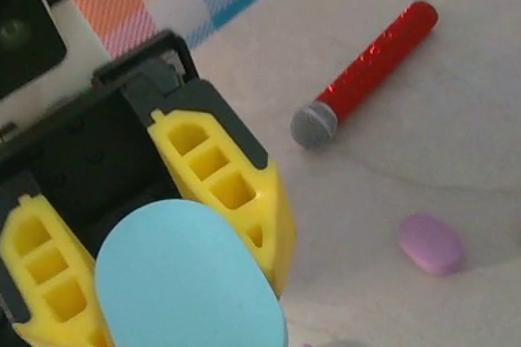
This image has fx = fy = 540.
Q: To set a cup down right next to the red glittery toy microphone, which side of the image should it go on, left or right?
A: right
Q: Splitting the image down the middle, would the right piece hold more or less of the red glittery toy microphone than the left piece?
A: more
